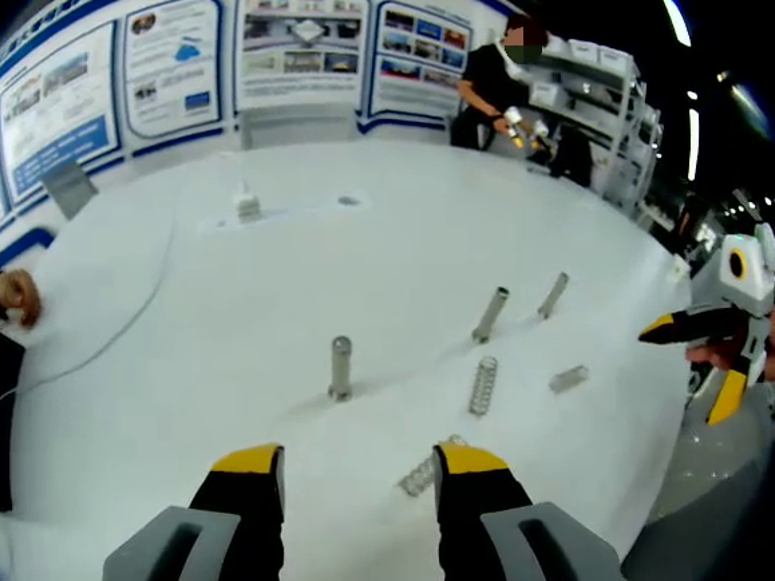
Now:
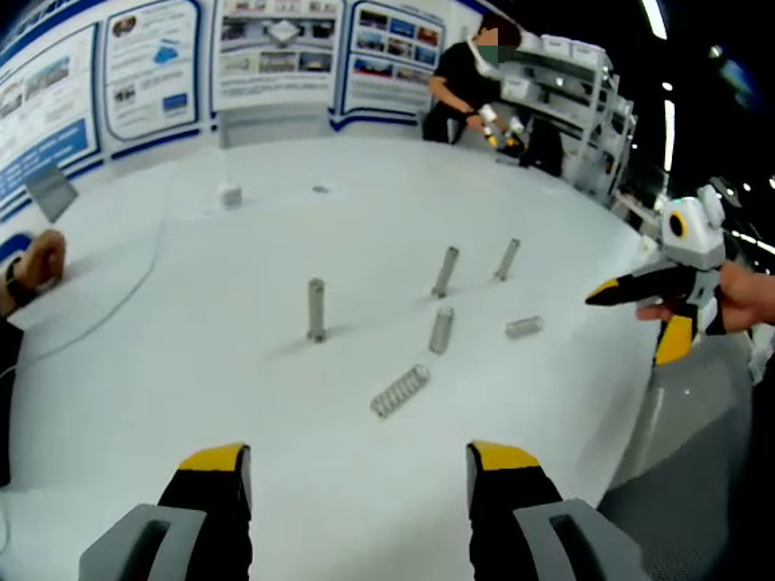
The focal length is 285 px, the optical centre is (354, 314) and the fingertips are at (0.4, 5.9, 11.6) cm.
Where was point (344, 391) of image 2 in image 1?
[370, 463]
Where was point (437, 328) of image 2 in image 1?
[478, 384]
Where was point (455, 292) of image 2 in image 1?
[497, 334]
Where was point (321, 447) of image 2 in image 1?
[341, 528]
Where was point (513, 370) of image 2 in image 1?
[555, 431]
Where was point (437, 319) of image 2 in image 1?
[478, 372]
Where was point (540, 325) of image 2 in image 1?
[584, 375]
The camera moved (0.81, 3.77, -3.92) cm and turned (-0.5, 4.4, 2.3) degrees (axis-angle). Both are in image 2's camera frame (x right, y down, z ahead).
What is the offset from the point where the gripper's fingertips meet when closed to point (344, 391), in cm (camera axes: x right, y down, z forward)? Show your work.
In image 1: (370, 463)
Lens distortion: too large to triangulate
Depth by eye ~ 20.6 cm
Right of the camera = (x - centre x) * depth / focal length = (344 - 354) * 20.6 / 285 = -0.7 cm
Down from the camera = (y - centre y) * depth / focal length = (391 - 314) * 20.6 / 285 = 5.6 cm
From the fingertips = (right, down, depth) - fingertips = (-0.7, 5.6, 20.6) - (0.4, 5.9, 11.6) = (-1.1, -0.3, 9.0) cm
Would the fingertips close on that exact spot? no
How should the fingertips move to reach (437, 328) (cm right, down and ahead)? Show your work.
In image 1: (478, 384)
Lens distortion: too large to triangulate
Depth by eye ~ 25.3 cm
Right of the camera ~ 7.6 cm
Down from the camera ~ 1.3 cm
From the fingertips = (right, down, depth) - fingertips = (7.6, 1.3, 25.3) - (0.4, 5.9, 11.6) = (7.2, -4.6, 13.7) cm
Would the fingertips close on that exact spot? no
